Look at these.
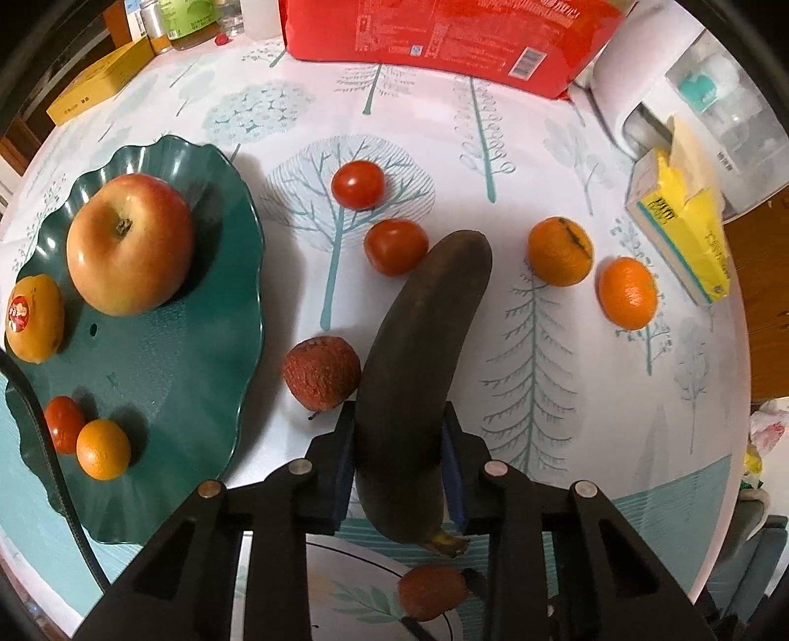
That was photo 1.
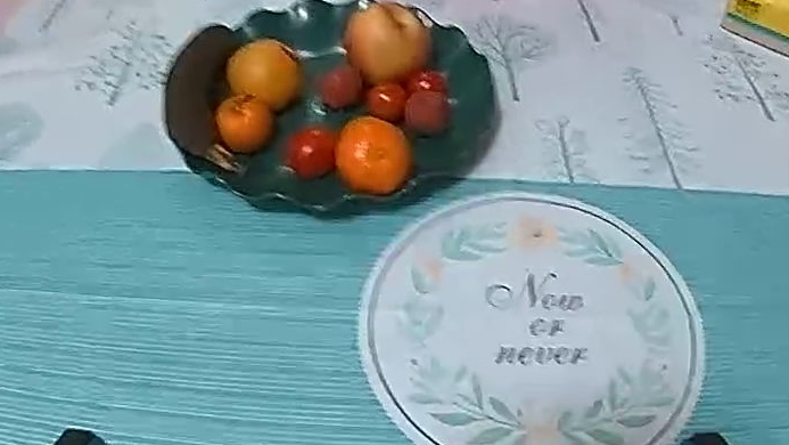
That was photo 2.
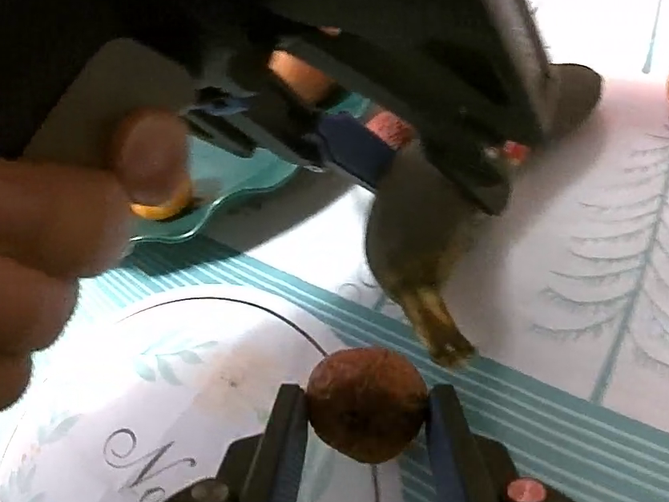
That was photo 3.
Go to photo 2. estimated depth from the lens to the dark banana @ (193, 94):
46.2 cm
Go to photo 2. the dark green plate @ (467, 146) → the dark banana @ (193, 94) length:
19.0 cm
